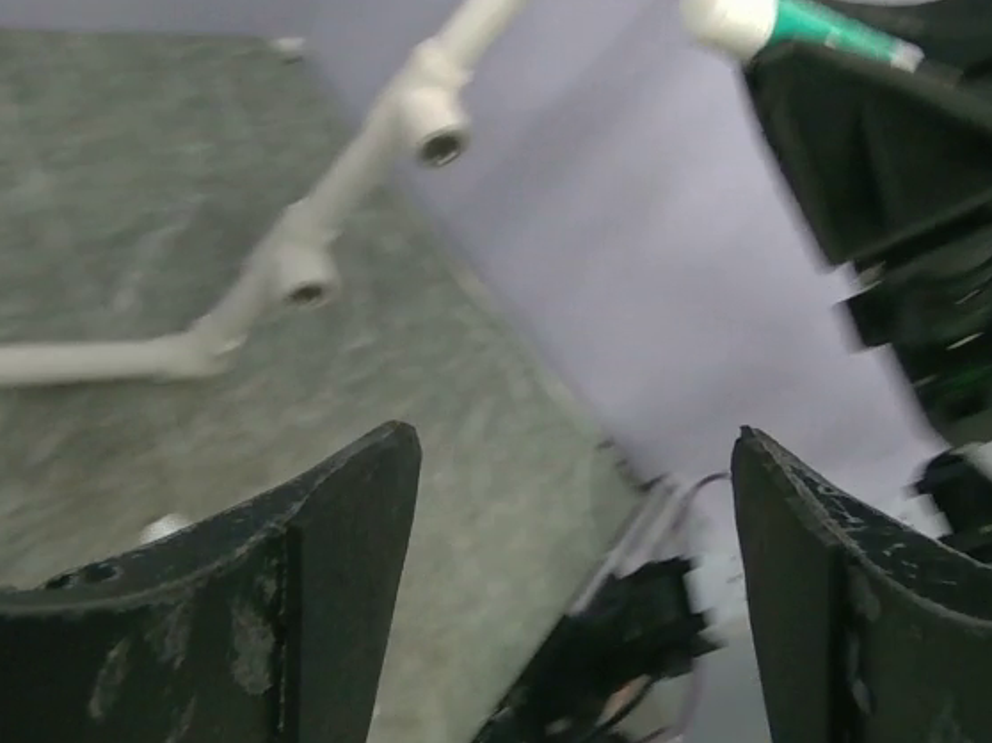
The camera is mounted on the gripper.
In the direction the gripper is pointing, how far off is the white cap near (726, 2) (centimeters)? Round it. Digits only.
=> 10
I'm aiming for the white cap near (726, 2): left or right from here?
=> right
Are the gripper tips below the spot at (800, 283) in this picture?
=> yes
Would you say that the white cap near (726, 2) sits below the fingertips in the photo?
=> no
